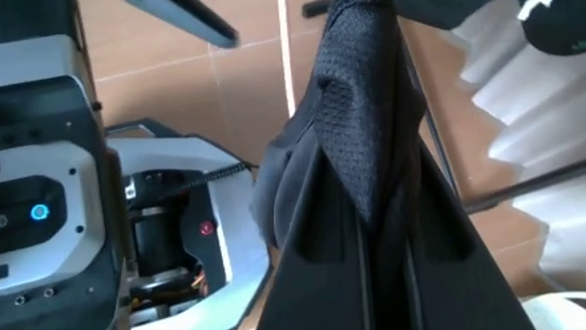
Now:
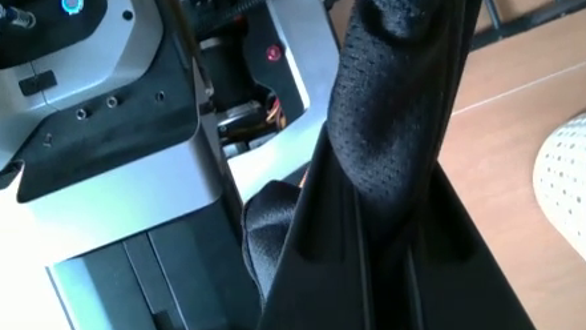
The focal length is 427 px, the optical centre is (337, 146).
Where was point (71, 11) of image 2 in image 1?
[37, 217]
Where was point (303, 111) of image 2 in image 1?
[225, 283]
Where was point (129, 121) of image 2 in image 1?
[59, 309]
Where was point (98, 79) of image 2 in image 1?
[43, 274]
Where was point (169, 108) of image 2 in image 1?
[95, 301]
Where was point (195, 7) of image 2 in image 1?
[145, 180]
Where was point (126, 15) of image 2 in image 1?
[79, 228]
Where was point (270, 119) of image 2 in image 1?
[195, 284]
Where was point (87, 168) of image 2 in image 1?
out of view
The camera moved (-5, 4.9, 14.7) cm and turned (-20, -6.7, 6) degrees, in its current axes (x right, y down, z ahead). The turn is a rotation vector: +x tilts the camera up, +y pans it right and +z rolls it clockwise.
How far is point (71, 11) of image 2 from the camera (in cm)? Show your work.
Same point in image 1: (37, 217)
Lens distortion: too large to triangulate
Estimated depth ~ 32.5 cm
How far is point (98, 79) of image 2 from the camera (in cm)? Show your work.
Same point in image 1: (43, 274)
Lens distortion: too large to triangulate
Estimated depth ~ 31.7 cm
